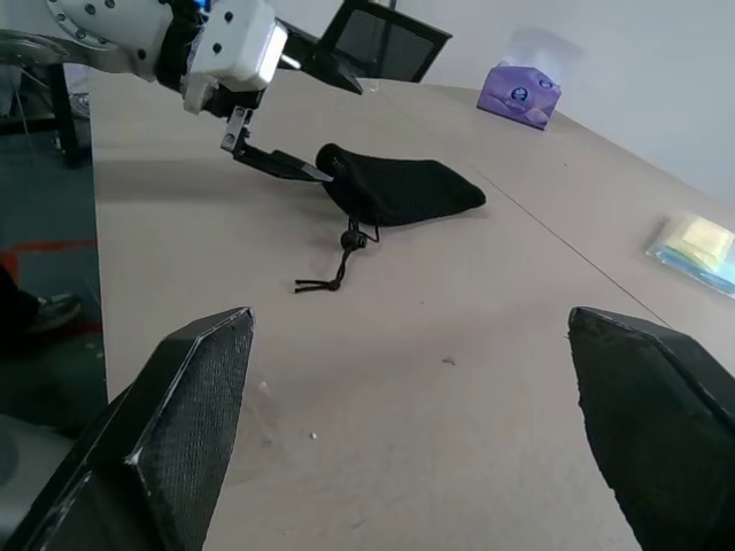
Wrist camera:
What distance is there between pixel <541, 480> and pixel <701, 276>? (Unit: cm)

I get 33.2 cm.

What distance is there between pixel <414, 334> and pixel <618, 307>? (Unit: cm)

I get 19.3 cm.

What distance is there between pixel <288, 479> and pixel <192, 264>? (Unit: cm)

I get 15.5 cm.

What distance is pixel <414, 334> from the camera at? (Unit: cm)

28.5 cm from the camera.

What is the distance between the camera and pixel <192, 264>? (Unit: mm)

It's about 292 mm away.

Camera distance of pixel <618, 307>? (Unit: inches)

That's 14.4 in.

